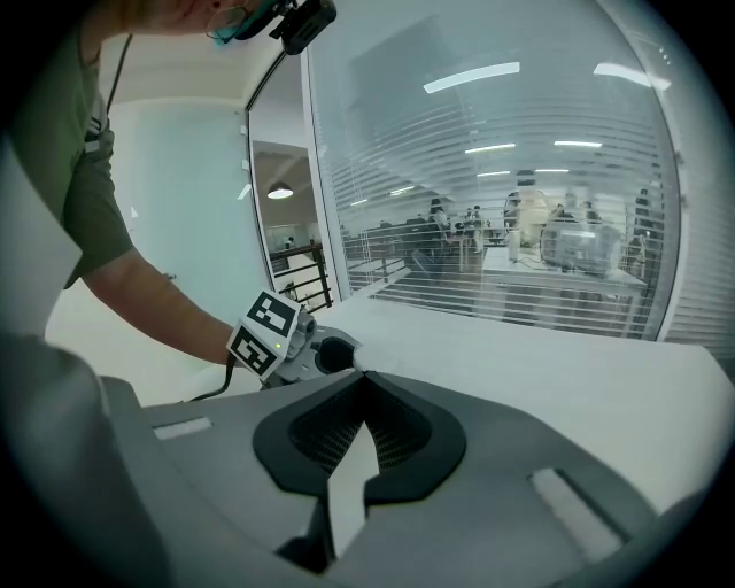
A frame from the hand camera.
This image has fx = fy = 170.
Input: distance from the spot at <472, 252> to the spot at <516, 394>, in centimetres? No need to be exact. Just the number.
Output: 32
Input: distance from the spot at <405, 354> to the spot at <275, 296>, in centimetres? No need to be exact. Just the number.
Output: 27
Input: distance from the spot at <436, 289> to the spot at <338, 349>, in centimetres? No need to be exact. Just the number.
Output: 33
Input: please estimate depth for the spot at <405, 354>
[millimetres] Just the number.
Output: 338
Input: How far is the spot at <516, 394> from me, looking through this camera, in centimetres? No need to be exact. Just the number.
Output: 19
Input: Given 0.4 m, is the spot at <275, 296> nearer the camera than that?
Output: yes
